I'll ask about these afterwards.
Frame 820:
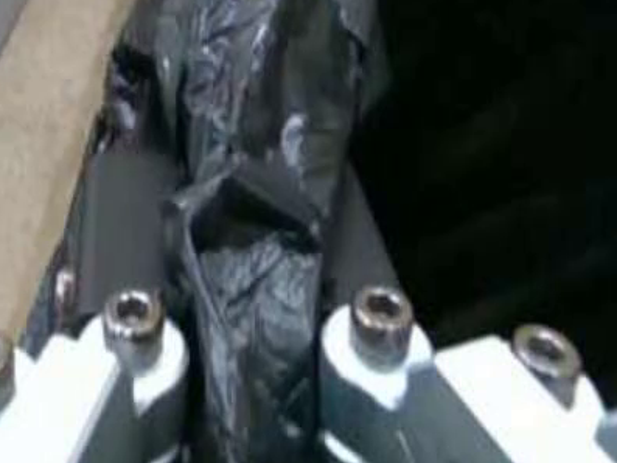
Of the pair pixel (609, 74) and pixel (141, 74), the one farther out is pixel (609, 74).
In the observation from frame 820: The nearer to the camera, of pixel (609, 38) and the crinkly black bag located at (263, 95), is the crinkly black bag located at (263, 95).
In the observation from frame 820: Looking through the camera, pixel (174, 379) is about 90 millimeters away.
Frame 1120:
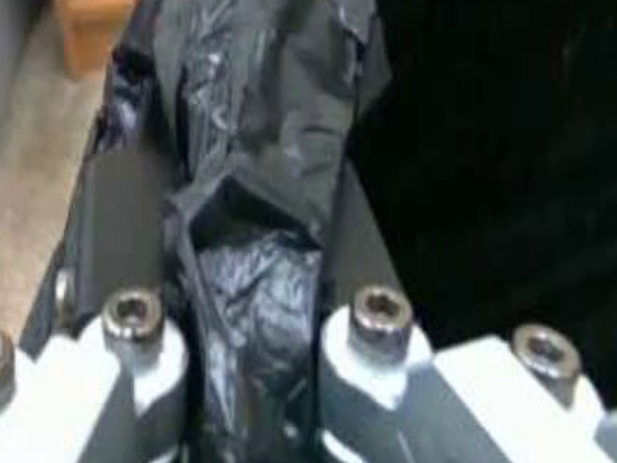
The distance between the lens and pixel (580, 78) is 209 millimeters.
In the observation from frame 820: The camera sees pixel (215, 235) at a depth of 99 millimeters.
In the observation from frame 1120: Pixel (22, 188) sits 695 millimeters from the camera.
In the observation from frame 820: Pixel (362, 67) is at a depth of 115 millimeters.
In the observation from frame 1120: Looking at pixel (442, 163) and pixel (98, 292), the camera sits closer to pixel (98, 292).
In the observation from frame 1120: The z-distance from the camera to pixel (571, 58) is 206 millimeters.
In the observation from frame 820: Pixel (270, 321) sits 94 millimeters from the camera.
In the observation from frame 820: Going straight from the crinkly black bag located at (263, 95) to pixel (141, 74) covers 29 millimeters.
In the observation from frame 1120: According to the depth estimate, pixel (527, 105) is 208 millimeters from the camera.
